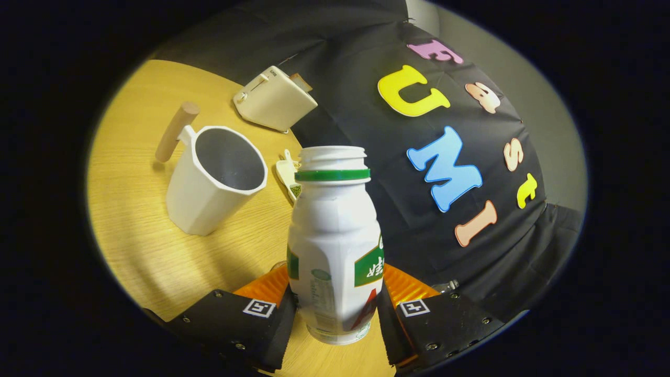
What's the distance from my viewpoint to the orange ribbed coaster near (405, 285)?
Maybe 9 centimeters.

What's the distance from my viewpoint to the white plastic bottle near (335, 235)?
Maybe 8 centimeters.

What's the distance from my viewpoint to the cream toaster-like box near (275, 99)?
Maybe 35 centimeters.

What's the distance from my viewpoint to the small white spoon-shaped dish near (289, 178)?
Maybe 38 centimeters.

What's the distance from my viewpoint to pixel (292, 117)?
Maybe 48 centimeters.

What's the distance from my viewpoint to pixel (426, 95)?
Maybe 62 centimeters.

